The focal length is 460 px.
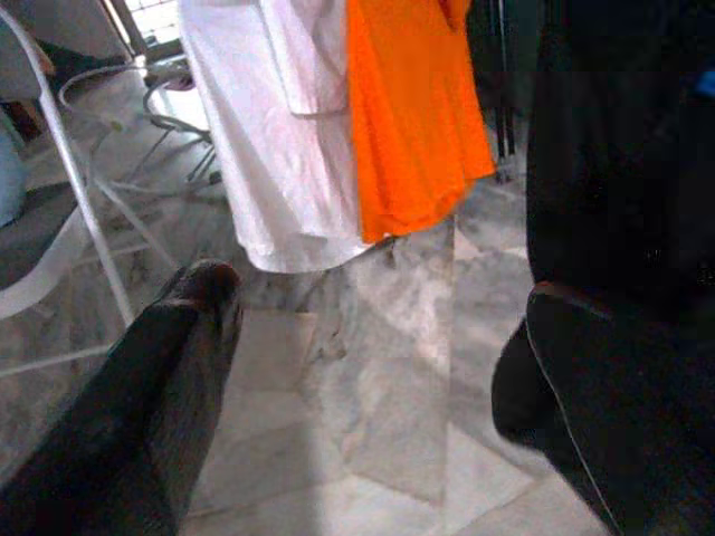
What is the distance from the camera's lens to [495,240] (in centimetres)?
112.3

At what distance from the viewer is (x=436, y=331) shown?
0.961 m

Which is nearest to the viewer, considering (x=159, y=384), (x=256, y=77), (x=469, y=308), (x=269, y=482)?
(x=159, y=384)

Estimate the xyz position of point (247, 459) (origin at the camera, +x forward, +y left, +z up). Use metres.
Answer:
(0.824, 0.207, -0.352)

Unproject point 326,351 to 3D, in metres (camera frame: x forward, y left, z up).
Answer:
(0.967, 0.073, -0.180)

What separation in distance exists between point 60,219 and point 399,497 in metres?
0.746

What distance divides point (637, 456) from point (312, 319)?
3.223 ft

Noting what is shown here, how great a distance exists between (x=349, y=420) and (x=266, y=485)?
0.594 ft

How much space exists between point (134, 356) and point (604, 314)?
7.3 cm

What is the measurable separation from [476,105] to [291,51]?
34.6 centimetres

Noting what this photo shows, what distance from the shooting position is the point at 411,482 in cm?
75.5

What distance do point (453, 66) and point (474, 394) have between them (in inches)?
22.97

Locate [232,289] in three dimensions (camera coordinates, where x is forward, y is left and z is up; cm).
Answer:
(9.1, 2.6, -0.5)

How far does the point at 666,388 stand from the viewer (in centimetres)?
6.2

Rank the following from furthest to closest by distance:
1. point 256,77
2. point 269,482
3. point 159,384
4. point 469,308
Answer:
1. point 469,308
2. point 269,482
3. point 256,77
4. point 159,384

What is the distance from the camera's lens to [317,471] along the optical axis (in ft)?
2.600

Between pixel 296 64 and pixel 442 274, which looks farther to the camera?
pixel 442 274

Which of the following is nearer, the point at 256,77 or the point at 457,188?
the point at 256,77

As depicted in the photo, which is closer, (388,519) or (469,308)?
(388,519)

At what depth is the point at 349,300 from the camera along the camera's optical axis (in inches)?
41.71

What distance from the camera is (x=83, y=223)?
32.06 inches

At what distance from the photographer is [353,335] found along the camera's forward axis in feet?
3.234

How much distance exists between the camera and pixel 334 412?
0.865 metres
